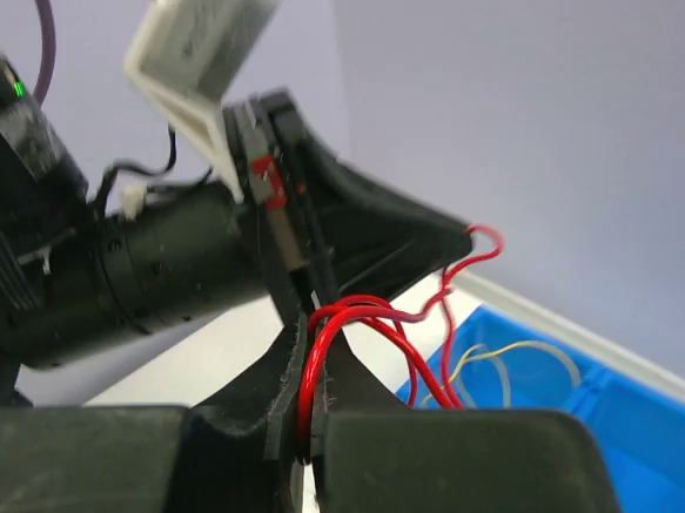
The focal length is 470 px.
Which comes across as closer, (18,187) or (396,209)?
(18,187)

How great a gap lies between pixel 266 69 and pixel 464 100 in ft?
0.94

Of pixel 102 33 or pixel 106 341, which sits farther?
pixel 102 33

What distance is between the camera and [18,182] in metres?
0.15

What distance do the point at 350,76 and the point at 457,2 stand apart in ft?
0.80

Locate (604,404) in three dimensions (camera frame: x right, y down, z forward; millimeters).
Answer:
(283, 160, 501)

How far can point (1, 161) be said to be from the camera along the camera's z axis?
143 millimetres

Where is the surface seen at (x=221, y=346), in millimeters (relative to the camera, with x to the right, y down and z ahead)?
(-190, 142, 721)

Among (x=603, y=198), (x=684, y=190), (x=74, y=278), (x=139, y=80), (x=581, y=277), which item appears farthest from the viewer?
(x=581, y=277)

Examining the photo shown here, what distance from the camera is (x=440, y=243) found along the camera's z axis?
229 mm

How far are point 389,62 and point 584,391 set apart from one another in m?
0.52

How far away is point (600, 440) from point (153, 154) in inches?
25.77

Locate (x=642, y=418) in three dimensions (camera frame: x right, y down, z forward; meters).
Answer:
(0.311, 0.168, 0.481)

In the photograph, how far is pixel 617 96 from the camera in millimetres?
495

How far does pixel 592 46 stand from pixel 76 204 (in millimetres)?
520

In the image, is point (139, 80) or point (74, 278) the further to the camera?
point (74, 278)

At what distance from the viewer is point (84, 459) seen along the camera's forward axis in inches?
1.22

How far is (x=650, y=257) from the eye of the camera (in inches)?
21.87

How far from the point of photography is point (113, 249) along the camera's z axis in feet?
0.58

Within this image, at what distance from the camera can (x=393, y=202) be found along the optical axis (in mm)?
210

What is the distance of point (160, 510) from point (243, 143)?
0.14 metres

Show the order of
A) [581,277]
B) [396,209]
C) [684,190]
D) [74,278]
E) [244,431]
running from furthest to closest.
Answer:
[581,277], [684,190], [396,209], [74,278], [244,431]

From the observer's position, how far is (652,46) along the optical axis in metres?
0.45
